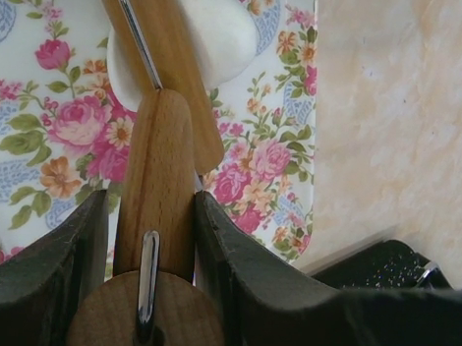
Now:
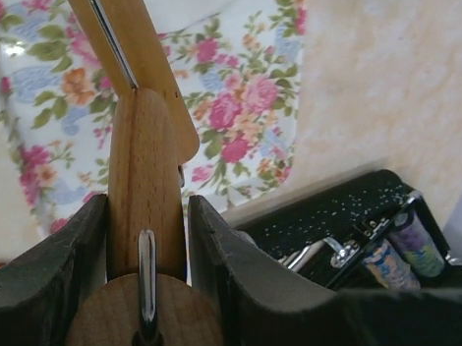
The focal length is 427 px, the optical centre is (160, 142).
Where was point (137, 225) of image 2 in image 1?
on the gripper
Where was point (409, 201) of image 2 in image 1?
[424, 274]
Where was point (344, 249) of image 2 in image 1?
hidden
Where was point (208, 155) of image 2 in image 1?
hidden
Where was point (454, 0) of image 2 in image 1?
[458, 59]
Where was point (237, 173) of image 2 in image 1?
hidden
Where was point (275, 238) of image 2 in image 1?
hidden
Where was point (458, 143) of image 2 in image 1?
out of view
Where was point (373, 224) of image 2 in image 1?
hidden
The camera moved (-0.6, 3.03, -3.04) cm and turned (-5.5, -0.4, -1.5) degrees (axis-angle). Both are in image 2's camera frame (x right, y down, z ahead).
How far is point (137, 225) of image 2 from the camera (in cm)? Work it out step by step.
Same point in image 1: it moves with the camera, so can't triangulate
Depth ≈ 11.2 cm
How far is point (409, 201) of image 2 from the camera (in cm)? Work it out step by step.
Same point in image 1: (424, 274)
Lens distortion: small
Corrected for the turn = (424, 274) rotated by (5.5, 0.4, 1.5) degrees = (418, 237)
Disparity in y = 237 - 201 = 36 px
Pixels from centre = 237 - 142 = 95 px
Depth = (focal length · move down - pixels from centre · move ahead) / disparity = (427 · 3.03 - 95 · (-3.04)) / 36 = (1293.81 - (-288.8)) / 36 = 1582.61 / 36 = 44.0 cm
